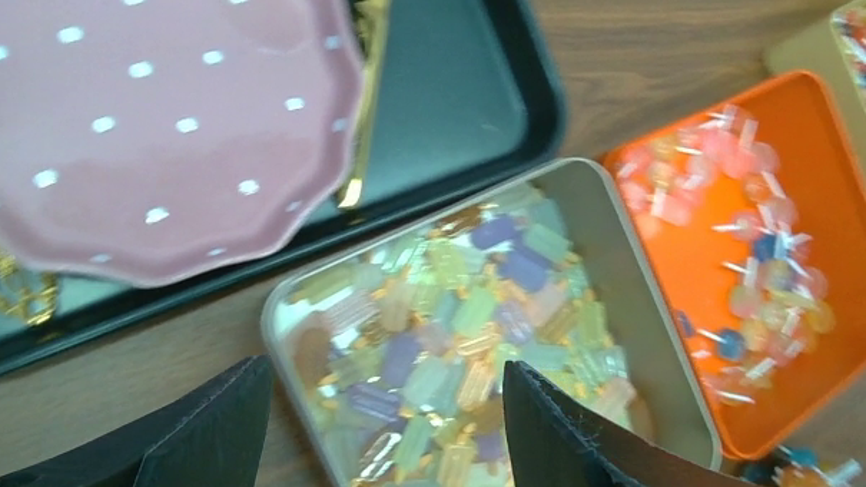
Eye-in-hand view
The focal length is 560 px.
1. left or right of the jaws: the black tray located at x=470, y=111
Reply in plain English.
The black tray located at x=470, y=111 lies to the gripper's right.
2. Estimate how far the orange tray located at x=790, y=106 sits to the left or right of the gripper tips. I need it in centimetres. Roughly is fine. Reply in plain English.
With respect to the gripper tips, the lateral displacement of the orange tray located at x=790, y=106 is 26 centimetres right.
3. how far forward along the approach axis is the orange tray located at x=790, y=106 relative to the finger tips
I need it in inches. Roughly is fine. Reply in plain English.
The approach-axis offset between the TCP and the orange tray located at x=790, y=106 is 10 inches.
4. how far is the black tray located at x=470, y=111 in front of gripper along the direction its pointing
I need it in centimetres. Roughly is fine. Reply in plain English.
The forward distance from the fingertips along the tool axis to the black tray located at x=470, y=111 is 21 centimetres.
